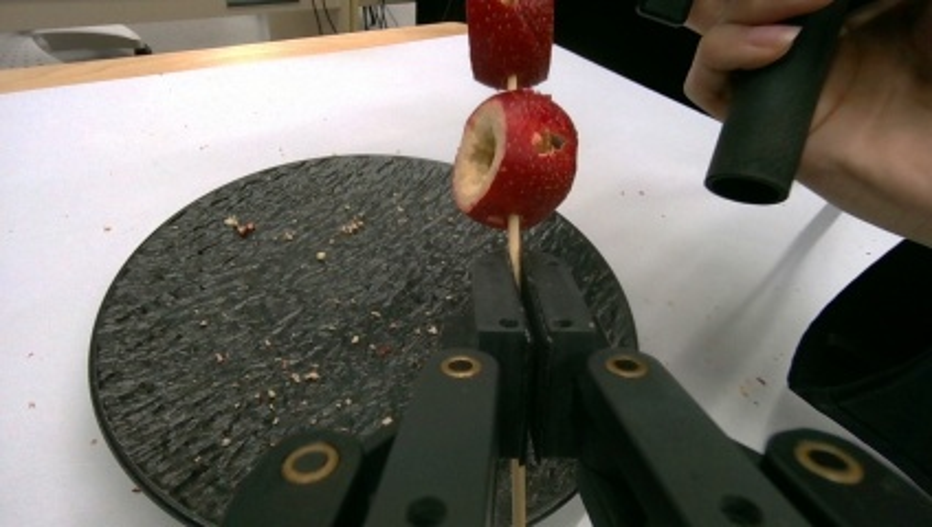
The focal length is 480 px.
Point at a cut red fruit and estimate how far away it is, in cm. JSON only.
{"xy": [515, 157], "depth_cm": 8.9}
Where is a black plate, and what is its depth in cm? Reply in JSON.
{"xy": [267, 330], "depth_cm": 18.8}
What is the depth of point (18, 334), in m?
0.183
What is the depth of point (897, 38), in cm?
14.2
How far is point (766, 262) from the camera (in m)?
0.290
